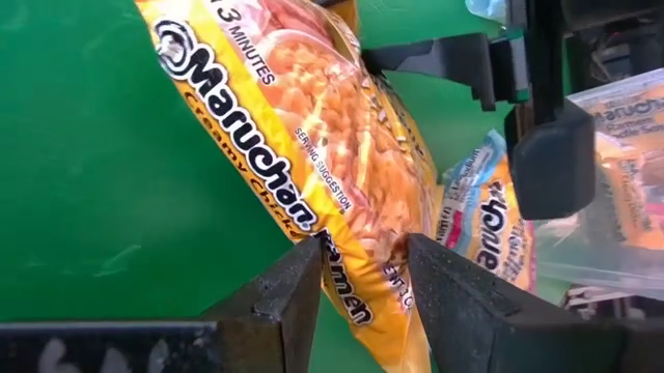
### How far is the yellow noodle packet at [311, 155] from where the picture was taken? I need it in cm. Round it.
It's 10 cm away.

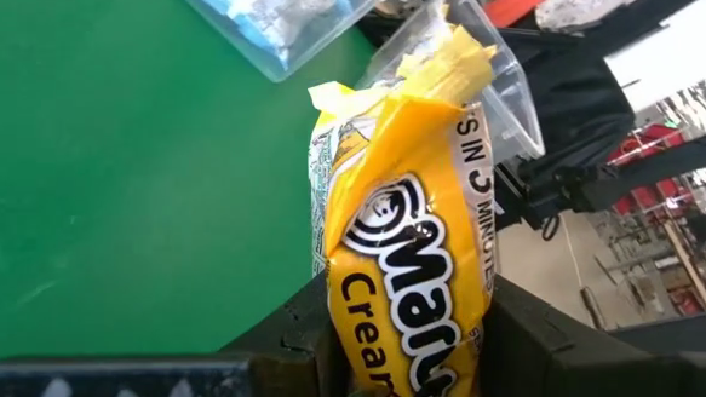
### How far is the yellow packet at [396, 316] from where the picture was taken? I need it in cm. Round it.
It's 7 cm away.

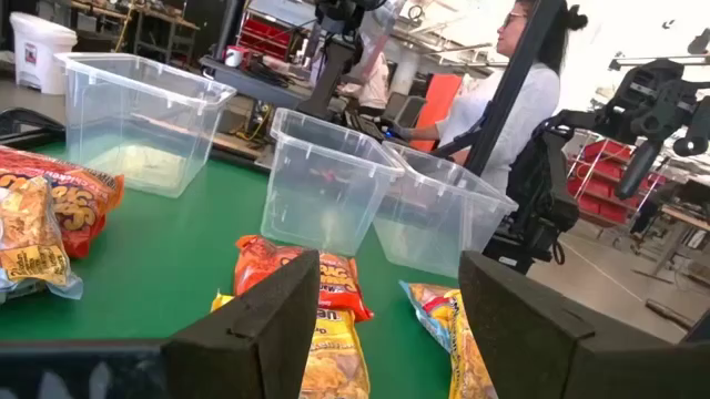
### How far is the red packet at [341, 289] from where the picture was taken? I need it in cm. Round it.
It's 36 cm away.

